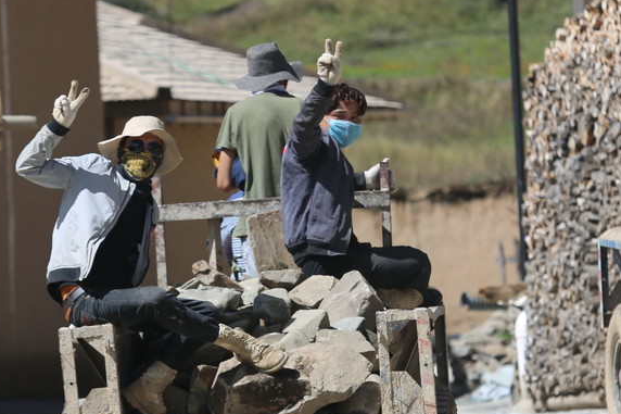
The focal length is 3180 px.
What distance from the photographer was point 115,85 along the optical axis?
41.1 meters

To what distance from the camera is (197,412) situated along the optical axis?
523 inches

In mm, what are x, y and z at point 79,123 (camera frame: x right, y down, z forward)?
(-2717, -984, 37504)

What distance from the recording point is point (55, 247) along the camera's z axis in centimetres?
1414

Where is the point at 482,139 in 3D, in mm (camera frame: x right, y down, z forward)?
(4316, -1688, 79885)

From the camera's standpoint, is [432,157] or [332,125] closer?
[332,125]

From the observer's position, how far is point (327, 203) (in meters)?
15.2

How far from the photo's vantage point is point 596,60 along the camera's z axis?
29054 millimetres

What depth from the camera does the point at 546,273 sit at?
30983mm

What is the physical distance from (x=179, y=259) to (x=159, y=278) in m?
25.0

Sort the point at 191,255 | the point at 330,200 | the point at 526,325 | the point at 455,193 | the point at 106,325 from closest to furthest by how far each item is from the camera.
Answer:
the point at 106,325
the point at 330,200
the point at 526,325
the point at 191,255
the point at 455,193

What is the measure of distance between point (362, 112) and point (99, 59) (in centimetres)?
2252

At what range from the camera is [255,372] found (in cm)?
1301

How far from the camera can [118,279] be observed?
14155 mm

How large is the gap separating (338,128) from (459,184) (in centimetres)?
4451

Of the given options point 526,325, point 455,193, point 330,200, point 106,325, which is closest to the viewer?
point 106,325

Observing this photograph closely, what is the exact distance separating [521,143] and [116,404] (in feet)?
70.2

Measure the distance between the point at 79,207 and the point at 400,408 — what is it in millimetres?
2174

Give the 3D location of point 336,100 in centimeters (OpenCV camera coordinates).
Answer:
(13, -55, 1644)

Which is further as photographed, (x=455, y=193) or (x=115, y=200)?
(x=455, y=193)

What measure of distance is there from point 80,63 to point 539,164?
794cm

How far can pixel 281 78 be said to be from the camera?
17.5 m

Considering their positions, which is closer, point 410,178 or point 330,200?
point 330,200
